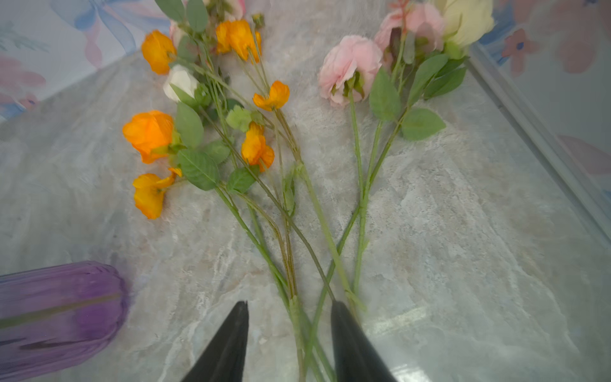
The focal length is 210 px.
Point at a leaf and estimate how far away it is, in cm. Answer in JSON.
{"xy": [421, 123], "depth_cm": 24.1}
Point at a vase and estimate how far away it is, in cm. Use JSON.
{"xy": [64, 304], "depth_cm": 22.5}
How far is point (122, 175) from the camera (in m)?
0.335
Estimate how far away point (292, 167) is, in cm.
27.0
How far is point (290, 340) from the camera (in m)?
0.227
